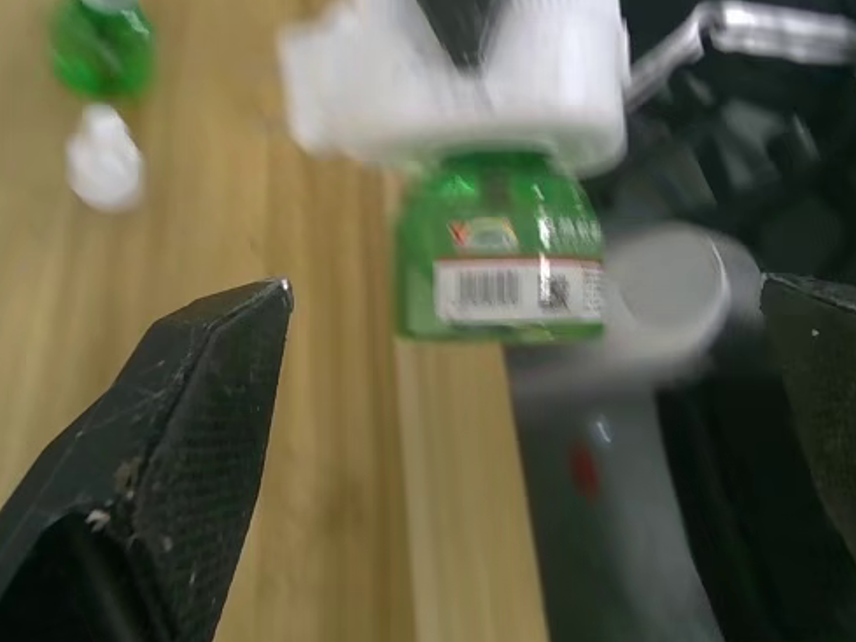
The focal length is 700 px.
[INFO] the green bottle at (503, 254) real width: 40 millimeters
[INFO] depth of the small white cap at (104, 158): 280 millimeters
